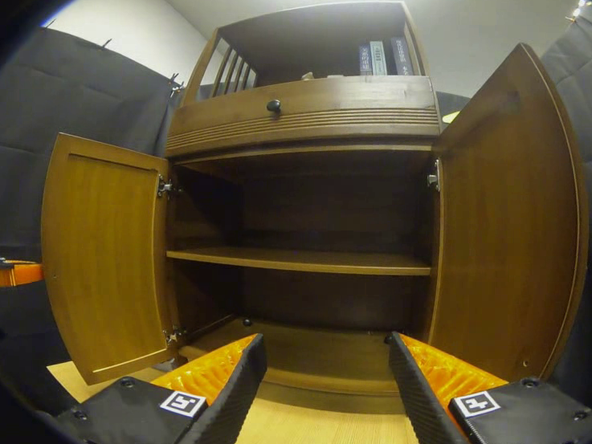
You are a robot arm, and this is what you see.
| the surface at (220,112) camera depth | 47cm |
| line length the surface at (369,368) to the surface at (253,340) | 46cm |
| camera depth of the surface at (489,215) | 19cm |
| which farther the surface at (374,143) vs the surface at (508,124) | the surface at (374,143) |
| the surface at (369,368) z-depth | 45cm |
| distant one of the surface at (253,340), the surface at (471,344) | the surface at (471,344) |
